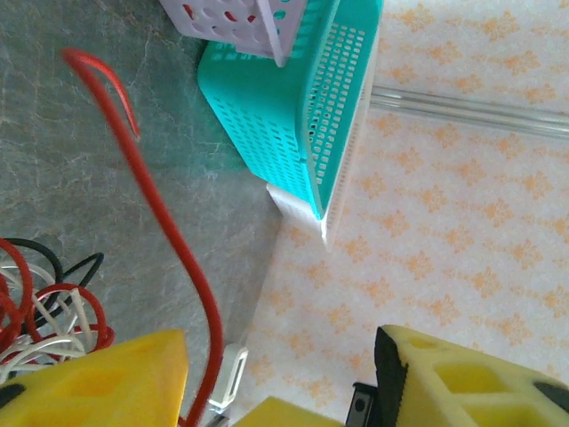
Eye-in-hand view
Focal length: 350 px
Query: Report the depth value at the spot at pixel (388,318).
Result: That's 68 centimeters.
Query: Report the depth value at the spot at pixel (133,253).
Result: That's 26 centimeters.
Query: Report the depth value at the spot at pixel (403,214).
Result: That's 72 centimeters.
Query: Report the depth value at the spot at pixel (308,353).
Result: That's 69 centimeters.
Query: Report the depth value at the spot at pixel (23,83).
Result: That's 16 centimeters.
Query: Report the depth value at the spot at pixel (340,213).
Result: That's 72 centimeters.
